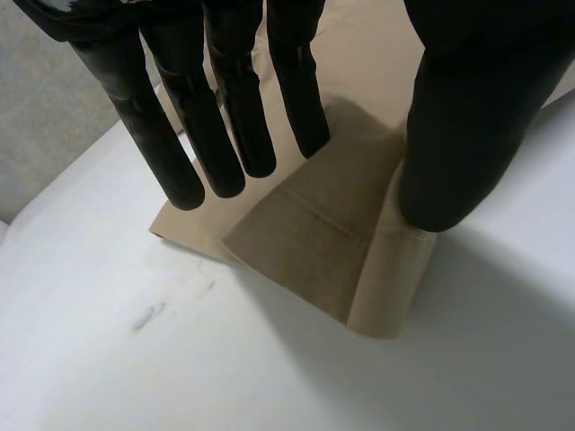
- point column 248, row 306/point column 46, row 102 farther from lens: point column 46, row 102
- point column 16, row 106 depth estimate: 24 in
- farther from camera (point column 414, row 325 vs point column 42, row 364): point column 42, row 364
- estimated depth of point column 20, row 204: 26 in
